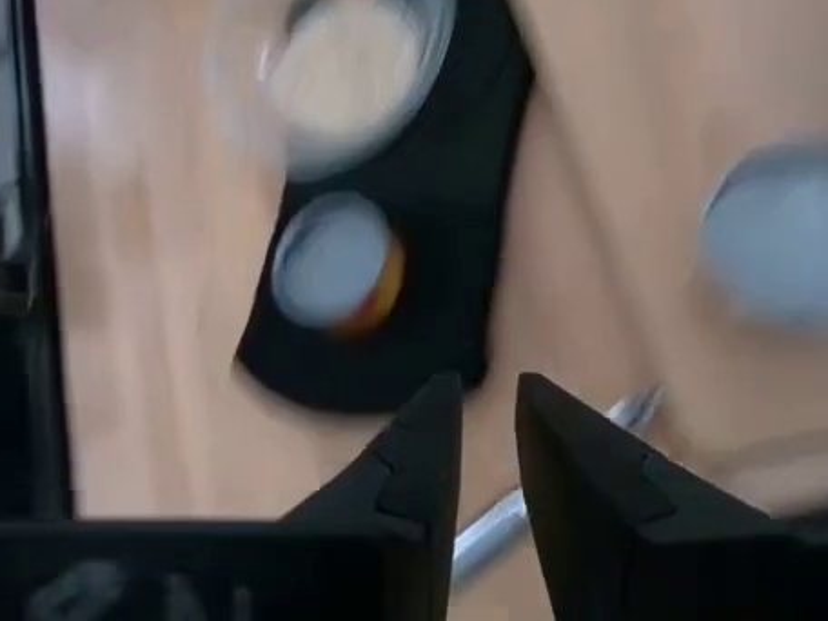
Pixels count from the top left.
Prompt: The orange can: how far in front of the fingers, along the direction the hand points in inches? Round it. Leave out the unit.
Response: 8

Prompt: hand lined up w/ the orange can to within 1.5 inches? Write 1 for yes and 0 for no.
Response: 0

